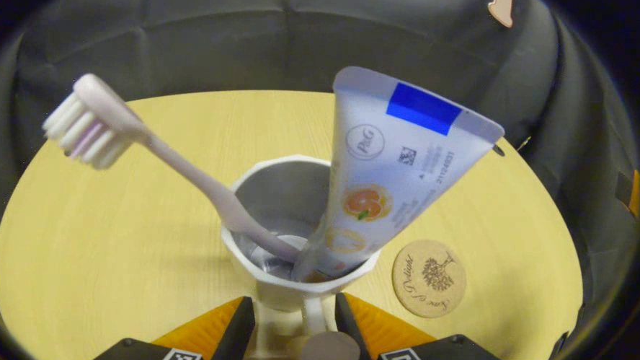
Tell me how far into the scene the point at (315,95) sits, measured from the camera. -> 18.7 inches
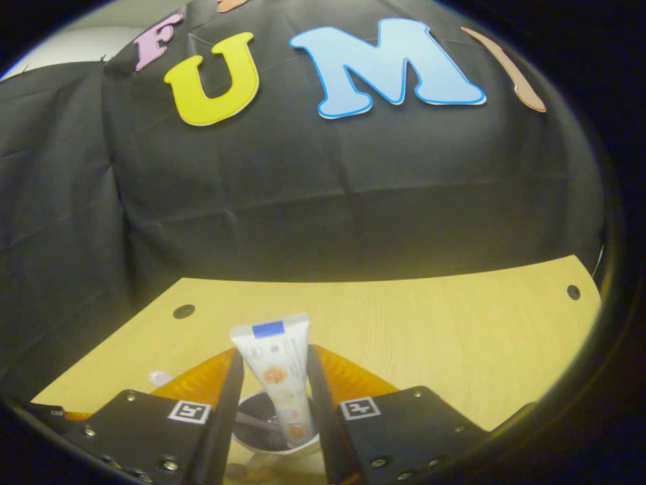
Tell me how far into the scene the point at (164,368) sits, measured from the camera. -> 9.0 inches
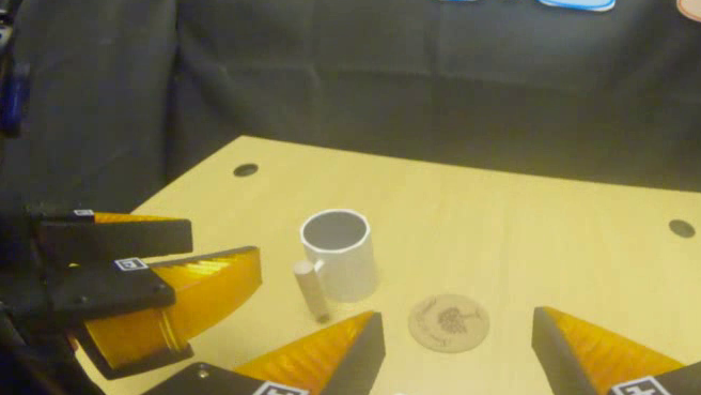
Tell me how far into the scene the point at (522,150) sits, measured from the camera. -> 24.0 inches
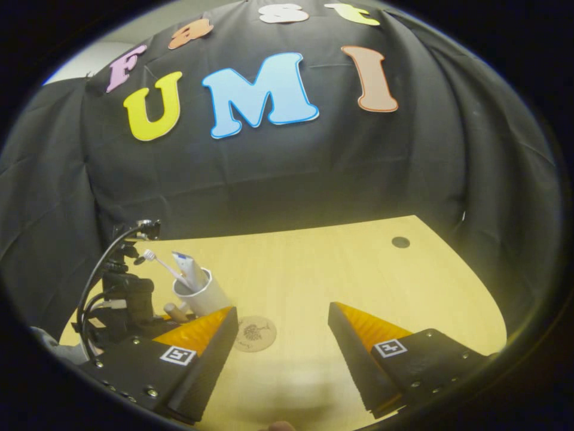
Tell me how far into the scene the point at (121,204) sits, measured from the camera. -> 25.0 inches
